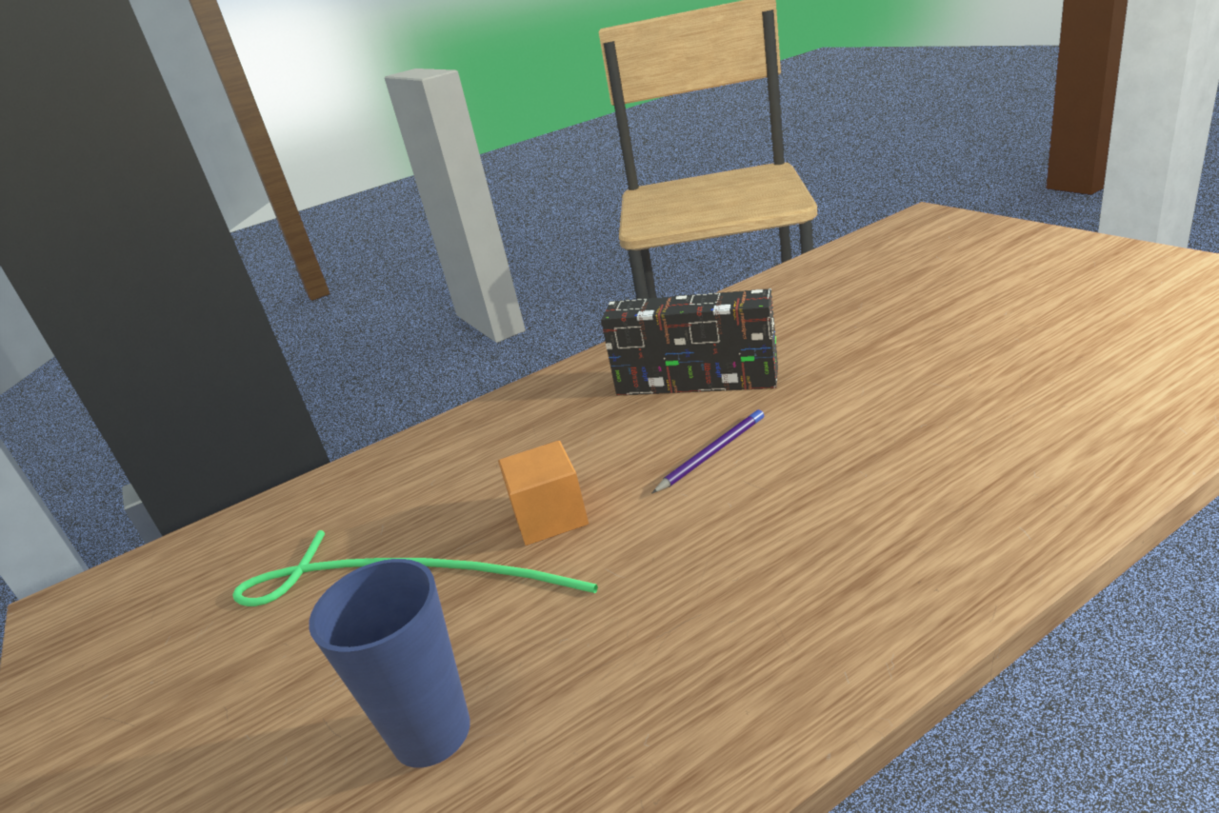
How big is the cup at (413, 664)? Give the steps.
Physical size: about 12.2 cm
Opposite edges: (349, 573), (465, 738)
Apparent size = sqrt((465 - 349)^2 + (738 - 573)^2) = 202 px
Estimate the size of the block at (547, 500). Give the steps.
Physical size: about 7.2 cm
Opposite edges: (530, 449), (558, 534)
Apparent size = sqrt((558 - 530)^2 + (534 - 449)^2) = 89 px
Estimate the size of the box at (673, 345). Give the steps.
Physical size: about 16.2 cm
Opposite edges: (608, 351), (775, 338)
Apparent size = sqrt((775 - 608)^2 + (351 - 338)^2) = 168 px
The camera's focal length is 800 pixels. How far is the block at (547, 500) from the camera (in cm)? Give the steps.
Depth = focal length * physical size / apparent size = 800 * 7.2 / 89 = 64.7 cm
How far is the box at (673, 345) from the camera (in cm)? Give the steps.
Depth = focal length * physical size / apparent size = 800 * 16.2 / 168 = 77.1 cm
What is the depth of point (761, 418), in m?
0.723
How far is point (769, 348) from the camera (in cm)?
74.9
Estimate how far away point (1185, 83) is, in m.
1.815
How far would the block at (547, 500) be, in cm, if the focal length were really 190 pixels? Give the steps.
Depth = focal length * physical size / apparent size = 190 * 7.2 / 89 = 15.4 cm
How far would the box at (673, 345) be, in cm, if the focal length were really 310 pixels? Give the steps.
Depth = focal length * physical size / apparent size = 310 * 16.2 / 168 = 29.9 cm
